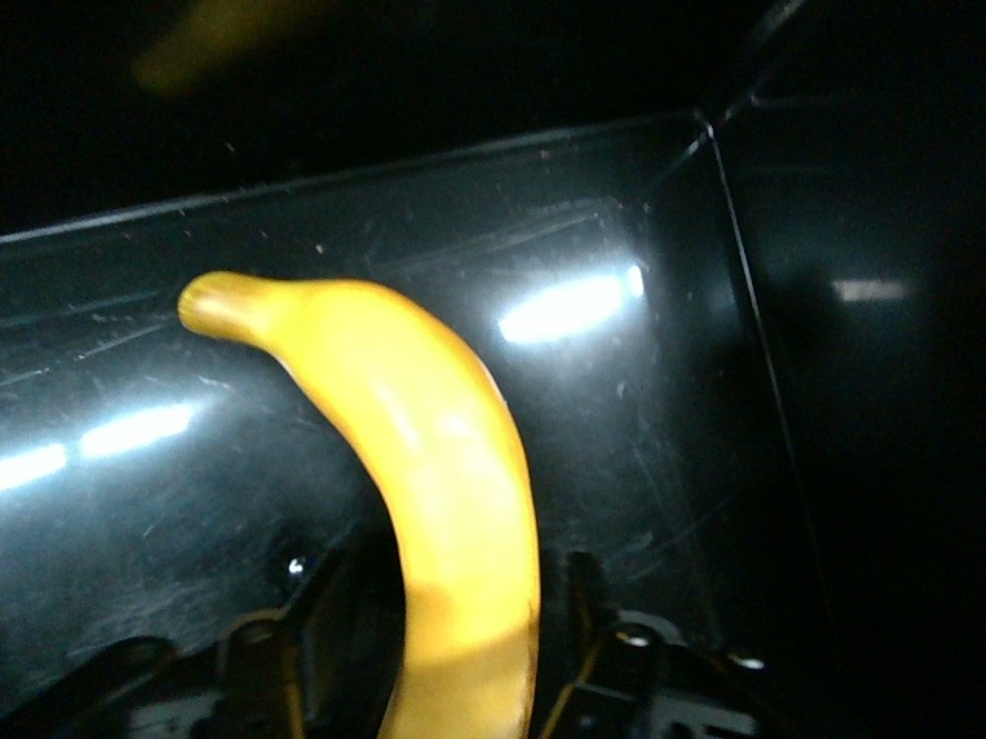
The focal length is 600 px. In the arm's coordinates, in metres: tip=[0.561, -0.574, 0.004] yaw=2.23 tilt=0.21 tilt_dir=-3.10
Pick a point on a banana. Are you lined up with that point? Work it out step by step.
Banana: at (389, 373)
Where the gripper would land: (460, 601)
Error right in the image ≈ -0.017 m
Error up in the image ≈ 0.061 m
Image right, in the arm's axes = (cos(yaw), sin(yaw)) = (cos(2.23), sin(2.23)) = (-0.612, 0.790)
Image up, in the arm's axes = (-sin(yaw), cos(yaw)) = (-0.790, -0.612)
Move = error right × image right + error up × image up = -0.017 × (-0.612, 0.790) + 0.061 × (-0.790, -0.612) = (-0.038, -0.051) m
New position = tip + move = (0.561, -0.574) + (-0.038, -0.051) = (0.523, -0.625) m
Length of the move = √((-0.038)² + (-0.051)²) = 0.064 m
Lined up (within 0.02 m)? 0.064 ≥ 0.02, so no
